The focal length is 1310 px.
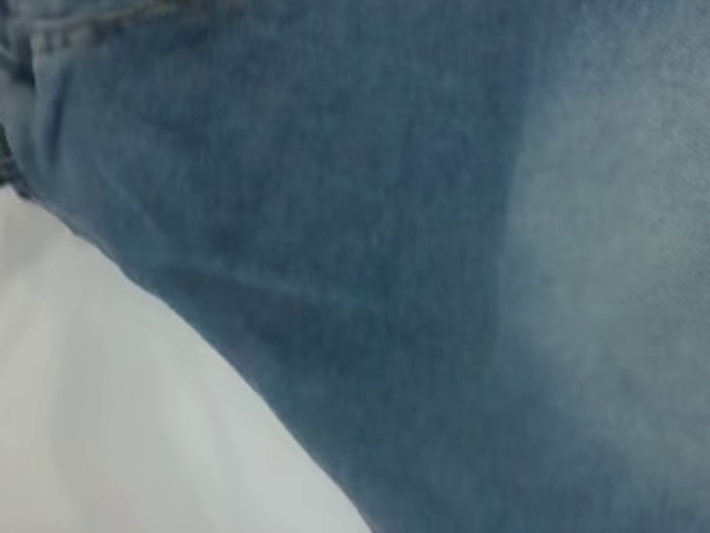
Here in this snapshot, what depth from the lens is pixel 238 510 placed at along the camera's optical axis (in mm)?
381

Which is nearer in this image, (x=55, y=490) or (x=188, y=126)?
(x=188, y=126)

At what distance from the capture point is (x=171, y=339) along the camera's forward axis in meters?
0.410

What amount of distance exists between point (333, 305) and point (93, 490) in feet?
0.635

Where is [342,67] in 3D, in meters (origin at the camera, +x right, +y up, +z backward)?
(-0.003, 0.044, -0.295)

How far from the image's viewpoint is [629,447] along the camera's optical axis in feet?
0.752

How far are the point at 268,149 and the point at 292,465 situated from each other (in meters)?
0.100

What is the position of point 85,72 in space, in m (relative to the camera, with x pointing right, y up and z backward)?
(-0.067, 0.048, -0.332)

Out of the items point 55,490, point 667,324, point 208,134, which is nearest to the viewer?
point 667,324

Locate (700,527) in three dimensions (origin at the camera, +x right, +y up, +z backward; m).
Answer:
(0.057, -0.043, -0.216)

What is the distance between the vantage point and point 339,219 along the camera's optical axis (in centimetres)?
29.2

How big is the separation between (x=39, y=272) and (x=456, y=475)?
258mm

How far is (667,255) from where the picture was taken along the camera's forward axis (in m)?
0.224

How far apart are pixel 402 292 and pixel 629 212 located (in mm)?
63

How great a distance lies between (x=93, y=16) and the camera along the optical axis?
0.332 metres

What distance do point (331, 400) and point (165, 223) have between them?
63 mm

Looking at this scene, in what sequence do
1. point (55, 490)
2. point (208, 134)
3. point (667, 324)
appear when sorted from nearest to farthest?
1. point (667, 324)
2. point (208, 134)
3. point (55, 490)

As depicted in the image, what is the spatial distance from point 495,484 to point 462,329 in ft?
0.107

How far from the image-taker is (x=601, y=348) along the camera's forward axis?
235 millimetres

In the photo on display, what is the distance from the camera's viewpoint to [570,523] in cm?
23.7

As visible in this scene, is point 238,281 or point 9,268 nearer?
point 238,281

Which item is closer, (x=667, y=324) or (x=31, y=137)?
(x=667, y=324)

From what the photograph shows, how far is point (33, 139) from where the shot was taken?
347 mm
